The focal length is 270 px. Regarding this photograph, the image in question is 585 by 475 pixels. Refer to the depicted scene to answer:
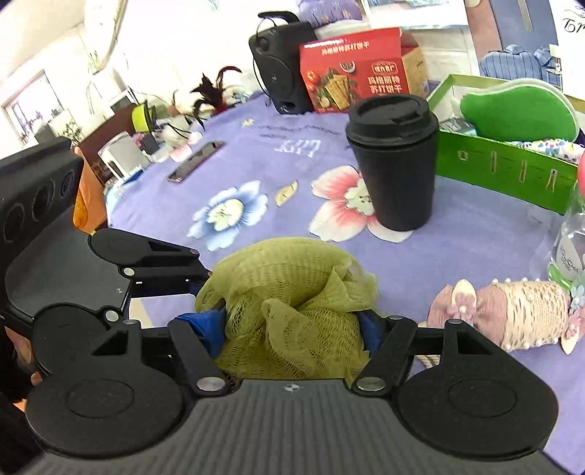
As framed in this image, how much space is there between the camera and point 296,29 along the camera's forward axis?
0.48 meters

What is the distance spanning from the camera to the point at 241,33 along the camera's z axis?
0.66 m

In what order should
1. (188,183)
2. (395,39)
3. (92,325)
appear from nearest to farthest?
(92,325), (395,39), (188,183)

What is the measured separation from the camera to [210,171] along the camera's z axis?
1.784 feet

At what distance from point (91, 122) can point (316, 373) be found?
240.1cm

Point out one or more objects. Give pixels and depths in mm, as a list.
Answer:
- black lidded cup (393, 161): 204 mm
- black speaker (282, 66): 511 mm
- phone (196, 161): 607 mm
- open green box (505, 172): 225 mm

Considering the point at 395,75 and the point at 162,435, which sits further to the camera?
the point at 395,75

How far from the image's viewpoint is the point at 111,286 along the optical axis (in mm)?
126

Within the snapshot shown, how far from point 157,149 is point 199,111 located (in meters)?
0.19

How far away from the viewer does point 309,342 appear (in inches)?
3.98

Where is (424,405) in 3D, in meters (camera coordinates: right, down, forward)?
(0.027, 0.034, 0.044)

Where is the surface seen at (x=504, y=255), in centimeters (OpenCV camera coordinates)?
(20.1, 1.5, 20.2)

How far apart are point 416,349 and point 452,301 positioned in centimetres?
10.8

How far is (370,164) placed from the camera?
0.22 meters

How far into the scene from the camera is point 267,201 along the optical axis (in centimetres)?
38.5

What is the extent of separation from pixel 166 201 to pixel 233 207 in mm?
206

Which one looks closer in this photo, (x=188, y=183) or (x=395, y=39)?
(x=395, y=39)

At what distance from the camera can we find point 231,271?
12.4cm
